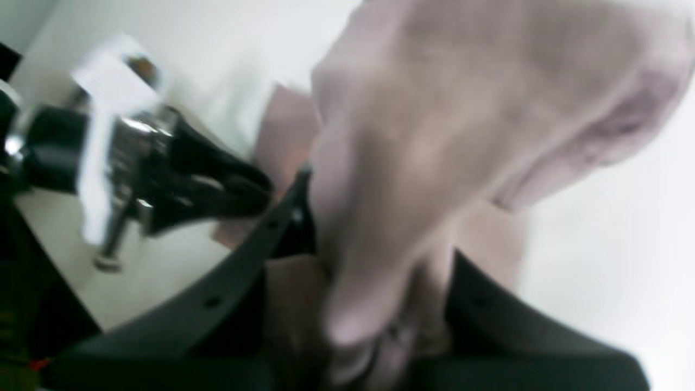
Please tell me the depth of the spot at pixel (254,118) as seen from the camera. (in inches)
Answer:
Roughly 11.7 inches
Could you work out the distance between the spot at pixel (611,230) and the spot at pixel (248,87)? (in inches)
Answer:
Roughly 13.1 inches
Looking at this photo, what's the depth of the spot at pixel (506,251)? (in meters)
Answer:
Roughly 0.220 meters
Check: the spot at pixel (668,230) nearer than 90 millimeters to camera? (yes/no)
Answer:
No
